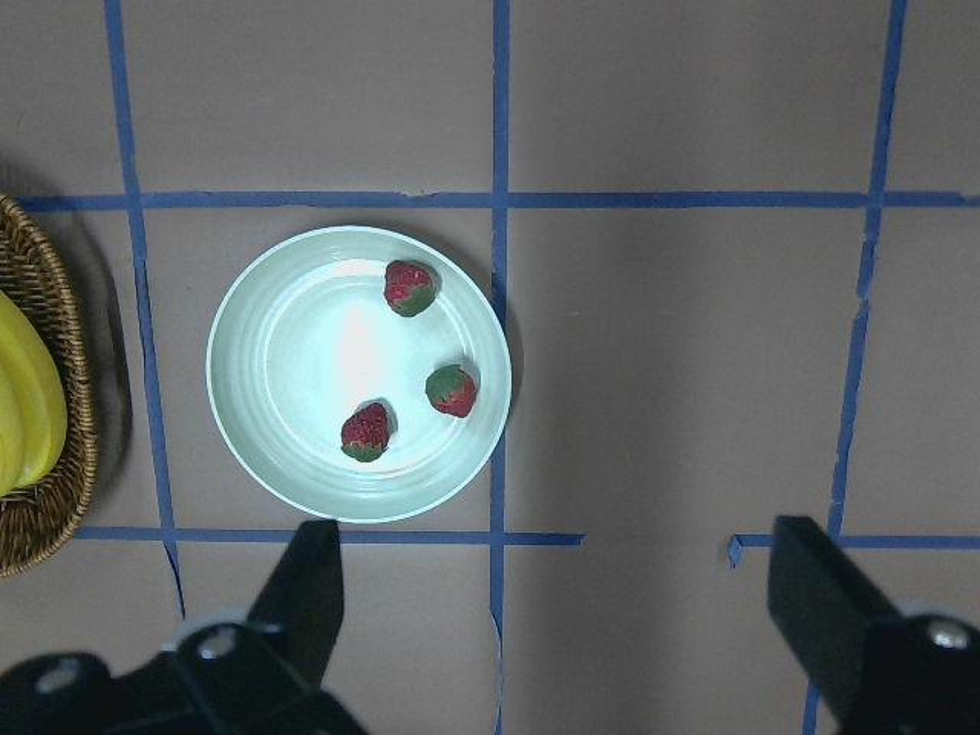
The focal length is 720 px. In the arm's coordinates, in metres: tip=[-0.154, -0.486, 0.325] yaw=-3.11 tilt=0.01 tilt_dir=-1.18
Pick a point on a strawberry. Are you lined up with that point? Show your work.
Strawberry: at (450, 389)
Spot straight below the gripper: (531, 326)
Offset right in the image ≈ -0.051 m
Offset up in the image ≈ -0.035 m
Image right, in the arm's axes = (cos(yaw), sin(yaw)) = (cos(-3.11), sin(-3.11)) = (-1.000, -0.032)
Image up, in the arm's axes = (-sin(yaw), cos(yaw)) = (0.032, -1.000)
Move = offset right × image right + offset up × image up = -0.051 × (-1.000, -0.032) + (-0.035) × (0.032, -1.000) = (0.050, 0.037) m
Target = tip + move = (-0.154, -0.486) + (0.050, 0.037) = (-0.104, -0.449) m
Length of the move = √(0.050² + 0.037²) = 0.062 m
Lined up (within 0.02 m)? 0.062 ≥ 0.02, so no
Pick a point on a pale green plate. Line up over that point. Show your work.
Pale green plate: at (308, 343)
Spot straight below the gripper: (531, 326)
Offset right in the image ≈ -0.146 m
Offset up in the image ≈ -0.008 m
Image right, in the arm's axes = (cos(yaw), sin(yaw)) = (cos(-3.11), sin(-3.11)) = (-1.000, -0.032)
Image up, in the arm's axes = (-sin(yaw), cos(yaw)) = (0.032, -1.000)
Move = offset right × image right + offset up × image up = -0.146 × (-1.000, -0.032) + (-0.008) × (0.032, -1.000) = (0.146, 0.013) m
Target = tip + move = (-0.154, -0.486) + (0.146, 0.013) = (-0.008, -0.473) m
Length of the move = √(0.146² + 0.013²) = 0.147 m
Lined up before the move (within 0.02 m)? 0.147 ≥ 0.02, so no
